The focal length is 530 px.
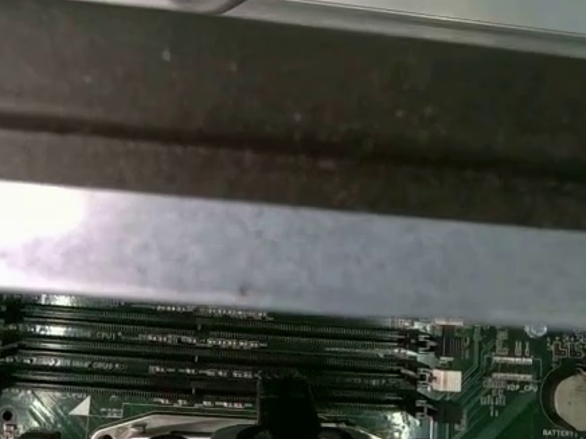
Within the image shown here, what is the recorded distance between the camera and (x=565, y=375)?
0.194m

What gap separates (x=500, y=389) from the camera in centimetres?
19.3

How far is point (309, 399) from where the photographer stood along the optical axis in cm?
13.6

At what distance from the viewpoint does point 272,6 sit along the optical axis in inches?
8.74

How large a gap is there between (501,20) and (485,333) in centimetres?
13.6

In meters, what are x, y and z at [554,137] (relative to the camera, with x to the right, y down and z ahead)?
(0.017, -0.005, 0.036)

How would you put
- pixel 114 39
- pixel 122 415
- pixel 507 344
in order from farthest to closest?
1. pixel 507 344
2. pixel 122 415
3. pixel 114 39

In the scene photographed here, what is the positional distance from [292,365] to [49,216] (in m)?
0.158

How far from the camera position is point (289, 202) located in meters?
0.034

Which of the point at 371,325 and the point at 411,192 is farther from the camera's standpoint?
the point at 371,325

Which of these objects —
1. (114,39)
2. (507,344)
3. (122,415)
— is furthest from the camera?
(507,344)

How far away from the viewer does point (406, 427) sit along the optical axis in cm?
18.6

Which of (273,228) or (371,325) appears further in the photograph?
(371,325)

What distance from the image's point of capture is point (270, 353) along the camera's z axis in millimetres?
180

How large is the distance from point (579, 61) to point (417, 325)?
0.157 metres

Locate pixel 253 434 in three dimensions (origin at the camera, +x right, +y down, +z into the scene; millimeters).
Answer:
(-9, 46, 113)

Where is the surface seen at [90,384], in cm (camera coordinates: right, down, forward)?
(-6.7, 5.5, 17.1)

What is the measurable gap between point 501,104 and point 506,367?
0.181 meters

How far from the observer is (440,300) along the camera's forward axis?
35 mm

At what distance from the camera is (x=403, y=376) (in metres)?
0.185

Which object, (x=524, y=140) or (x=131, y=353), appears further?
(x=131, y=353)

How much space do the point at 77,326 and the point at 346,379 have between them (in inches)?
3.63
